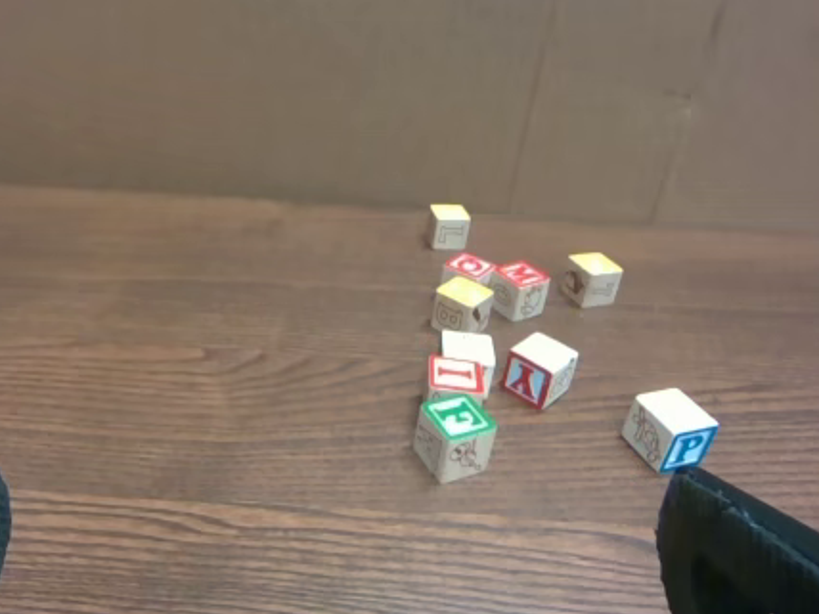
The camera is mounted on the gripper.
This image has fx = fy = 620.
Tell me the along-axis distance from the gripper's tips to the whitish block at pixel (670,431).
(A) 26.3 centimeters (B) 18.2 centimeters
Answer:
(B) 18.2 centimeters
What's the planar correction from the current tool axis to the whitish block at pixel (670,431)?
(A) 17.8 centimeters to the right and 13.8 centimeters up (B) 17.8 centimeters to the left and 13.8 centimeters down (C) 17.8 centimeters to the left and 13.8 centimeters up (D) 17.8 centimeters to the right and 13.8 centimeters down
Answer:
(D) 17.8 centimeters to the right and 13.8 centimeters down
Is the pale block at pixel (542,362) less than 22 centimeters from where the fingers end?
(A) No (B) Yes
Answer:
(A) No
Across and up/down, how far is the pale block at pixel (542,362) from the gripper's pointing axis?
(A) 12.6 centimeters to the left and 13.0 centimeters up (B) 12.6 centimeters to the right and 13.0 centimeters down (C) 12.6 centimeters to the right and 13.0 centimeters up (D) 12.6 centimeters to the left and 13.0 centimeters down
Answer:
(B) 12.6 centimeters to the right and 13.0 centimeters down
